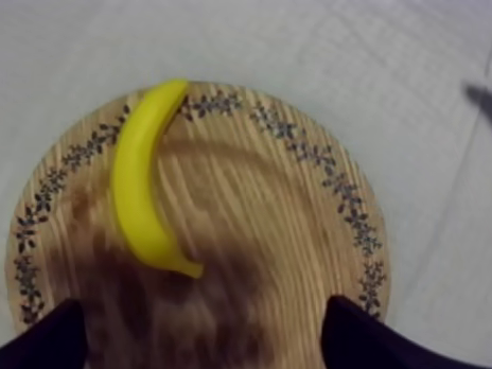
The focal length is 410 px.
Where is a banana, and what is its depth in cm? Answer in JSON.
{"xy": [142, 180], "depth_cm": 31.5}
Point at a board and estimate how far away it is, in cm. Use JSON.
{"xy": [295, 255], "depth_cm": 32.4}
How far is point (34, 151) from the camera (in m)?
0.356
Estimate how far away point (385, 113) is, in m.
0.331
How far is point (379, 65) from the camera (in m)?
0.334
